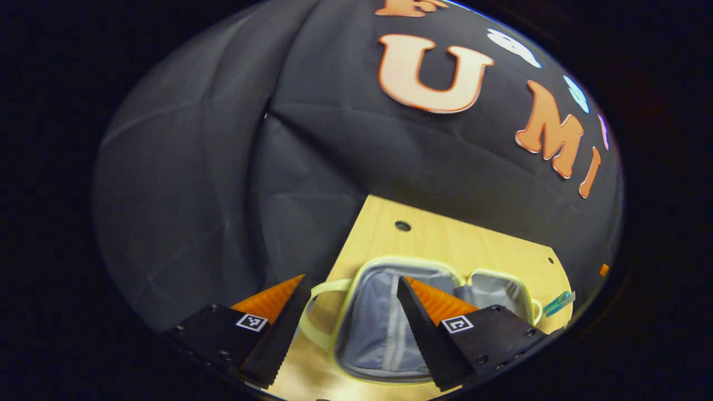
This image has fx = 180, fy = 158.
What distance separates the point at (392, 276) from the camera, in millimetres?
326
What distance separates the point at (392, 241) from the camera, in millimetres?
474
What distance separates the point at (329, 132) from the camera, in millimetres?
520
What distance separates the point at (303, 189) from the camera, in millimetres?
619
What distance separates the point at (372, 160) from the camera, in millimetres?
559
